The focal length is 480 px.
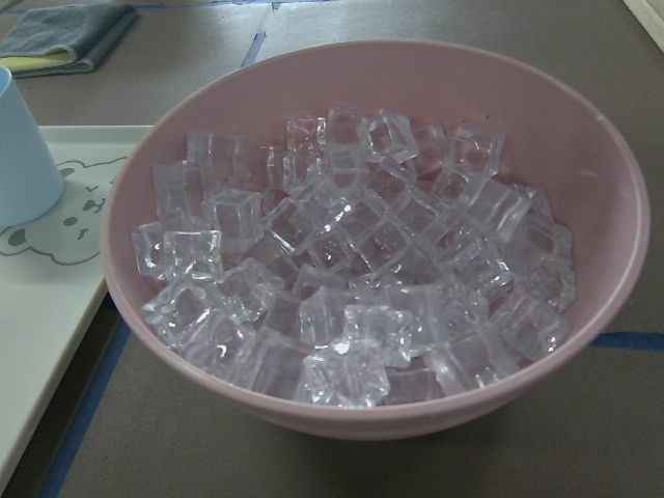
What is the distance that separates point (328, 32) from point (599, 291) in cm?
38.4

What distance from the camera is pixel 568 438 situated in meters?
0.21

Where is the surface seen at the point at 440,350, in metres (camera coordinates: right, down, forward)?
(0.037, 0.034, 0.167)

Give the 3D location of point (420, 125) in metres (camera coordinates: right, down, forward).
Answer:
(0.048, -0.069, 0.261)

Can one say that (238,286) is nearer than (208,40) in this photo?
Yes

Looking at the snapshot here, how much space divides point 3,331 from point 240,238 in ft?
0.54

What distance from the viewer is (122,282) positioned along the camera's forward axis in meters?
0.17

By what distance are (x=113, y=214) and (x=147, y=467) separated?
0.12 m

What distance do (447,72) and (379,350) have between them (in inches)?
6.06

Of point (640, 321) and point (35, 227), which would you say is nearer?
point (640, 321)

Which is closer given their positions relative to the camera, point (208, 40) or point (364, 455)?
point (364, 455)

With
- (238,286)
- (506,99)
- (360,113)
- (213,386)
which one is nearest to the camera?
(213,386)

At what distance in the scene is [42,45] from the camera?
0.48 metres

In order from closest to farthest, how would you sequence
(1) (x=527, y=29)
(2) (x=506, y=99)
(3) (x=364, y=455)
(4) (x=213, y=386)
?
1. (4) (x=213, y=386)
2. (3) (x=364, y=455)
3. (2) (x=506, y=99)
4. (1) (x=527, y=29)

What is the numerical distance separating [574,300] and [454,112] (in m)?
0.12

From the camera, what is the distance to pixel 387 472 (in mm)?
206

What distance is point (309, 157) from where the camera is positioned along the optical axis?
0.25 meters

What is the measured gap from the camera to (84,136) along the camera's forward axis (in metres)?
0.39

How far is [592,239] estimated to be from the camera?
0.19 metres

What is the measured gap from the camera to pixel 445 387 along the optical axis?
0.512 ft

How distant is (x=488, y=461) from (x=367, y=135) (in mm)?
165

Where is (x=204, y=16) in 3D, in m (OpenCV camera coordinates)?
(-0.137, -0.254, 0.518)

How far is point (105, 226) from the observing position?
18.1cm
